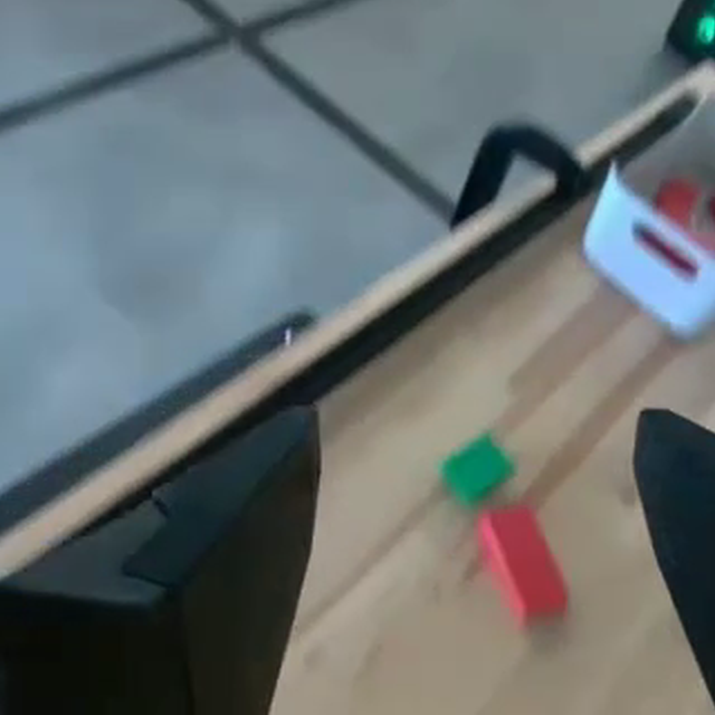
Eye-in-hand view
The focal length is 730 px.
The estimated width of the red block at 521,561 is 3.3 centimeters.
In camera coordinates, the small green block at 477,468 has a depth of 43.1 centimeters.
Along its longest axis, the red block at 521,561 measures 6.2 centimeters.
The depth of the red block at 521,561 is 40.8 centimeters.
